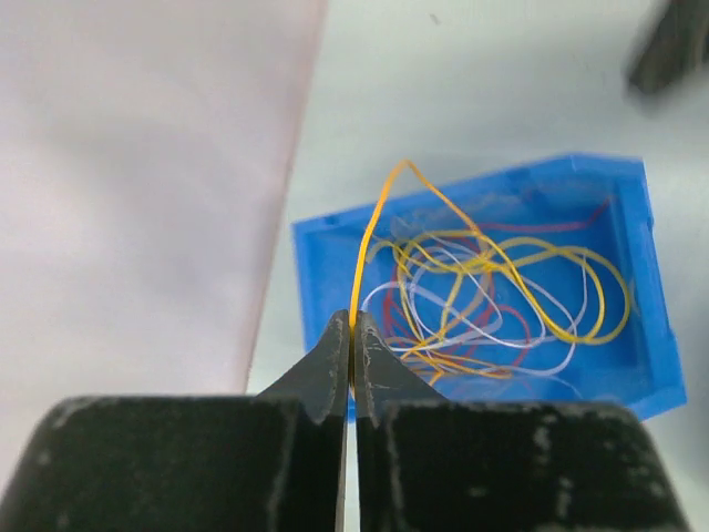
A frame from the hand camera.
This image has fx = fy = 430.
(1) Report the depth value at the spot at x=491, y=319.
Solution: About 14.2in.
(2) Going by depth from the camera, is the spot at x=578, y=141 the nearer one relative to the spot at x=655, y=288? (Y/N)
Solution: N
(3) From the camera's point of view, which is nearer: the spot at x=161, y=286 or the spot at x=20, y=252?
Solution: It looks like the spot at x=20, y=252 is nearer.
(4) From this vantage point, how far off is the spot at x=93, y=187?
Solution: I'd say 12.8in.
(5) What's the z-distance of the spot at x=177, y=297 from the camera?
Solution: That's 16.2in.
